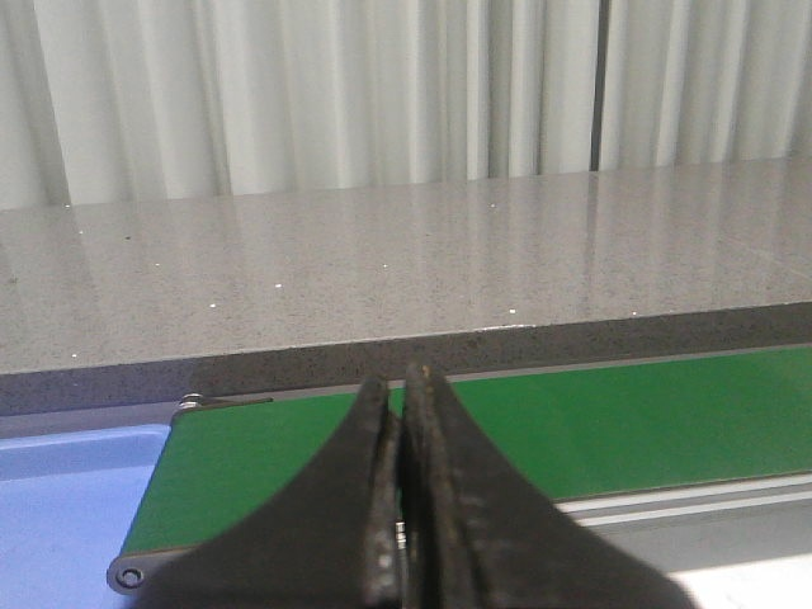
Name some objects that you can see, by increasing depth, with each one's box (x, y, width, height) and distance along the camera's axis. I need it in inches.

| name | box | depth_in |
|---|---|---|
| green conveyor belt | [123, 348, 689, 204] | 17.6 |
| white curtain | [0, 0, 812, 208] | 42.0 |

